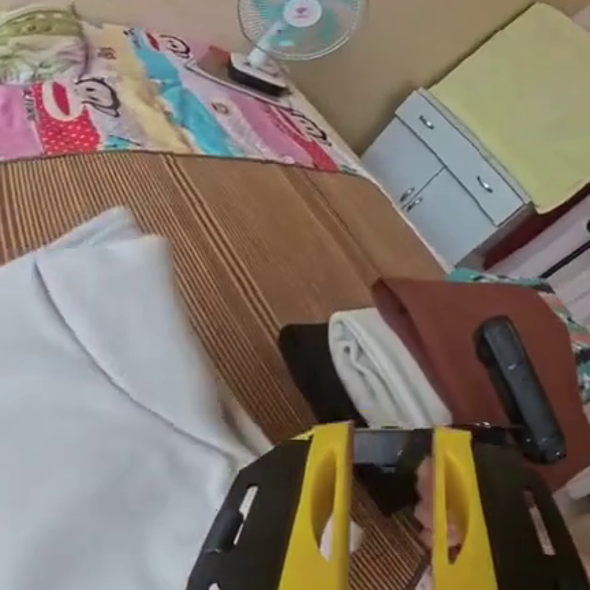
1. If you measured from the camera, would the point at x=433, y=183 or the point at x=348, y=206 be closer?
the point at x=348, y=206
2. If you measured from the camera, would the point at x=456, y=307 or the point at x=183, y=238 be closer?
the point at x=456, y=307
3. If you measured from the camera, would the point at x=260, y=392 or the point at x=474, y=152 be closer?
the point at x=260, y=392
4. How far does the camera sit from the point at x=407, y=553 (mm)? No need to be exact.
392 mm
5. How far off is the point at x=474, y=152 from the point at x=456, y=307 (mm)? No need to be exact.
1731 mm
